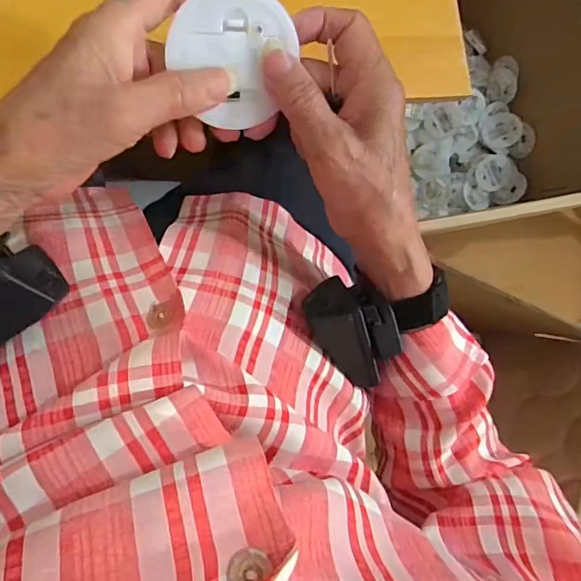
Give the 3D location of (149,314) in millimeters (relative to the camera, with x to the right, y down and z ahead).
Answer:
(-70, 11, 228)

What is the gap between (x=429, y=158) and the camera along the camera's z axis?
88.8 cm

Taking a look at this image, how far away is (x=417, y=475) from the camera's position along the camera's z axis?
295 millimetres

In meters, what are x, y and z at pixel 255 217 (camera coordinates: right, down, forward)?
(-0.025, -0.052, 0.322)

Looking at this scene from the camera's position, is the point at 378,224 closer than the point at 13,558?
No

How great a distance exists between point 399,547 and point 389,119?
18.4 centimetres

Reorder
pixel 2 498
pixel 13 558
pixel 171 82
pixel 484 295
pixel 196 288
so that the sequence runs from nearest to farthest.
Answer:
pixel 13 558 → pixel 2 498 → pixel 171 82 → pixel 196 288 → pixel 484 295

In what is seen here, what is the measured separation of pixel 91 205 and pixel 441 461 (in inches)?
10.63

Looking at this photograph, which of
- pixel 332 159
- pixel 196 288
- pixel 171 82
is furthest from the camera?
pixel 196 288

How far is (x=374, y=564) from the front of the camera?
0.18 metres

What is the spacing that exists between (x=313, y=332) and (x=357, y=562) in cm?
11.8

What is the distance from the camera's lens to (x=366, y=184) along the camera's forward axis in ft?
0.74

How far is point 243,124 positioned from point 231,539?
184 millimetres

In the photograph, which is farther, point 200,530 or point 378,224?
point 378,224

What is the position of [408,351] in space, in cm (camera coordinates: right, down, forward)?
(6.8, 3.4, 27.8)

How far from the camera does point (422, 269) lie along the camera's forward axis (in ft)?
0.84

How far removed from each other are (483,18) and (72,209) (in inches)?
37.19

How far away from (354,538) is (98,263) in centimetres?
17.4

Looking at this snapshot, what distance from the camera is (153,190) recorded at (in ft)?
1.25

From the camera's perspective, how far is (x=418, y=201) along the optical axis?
88.6 centimetres

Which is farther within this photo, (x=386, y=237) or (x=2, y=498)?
(x=386, y=237)

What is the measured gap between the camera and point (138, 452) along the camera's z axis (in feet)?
0.61

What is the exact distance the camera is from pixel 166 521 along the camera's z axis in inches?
5.95
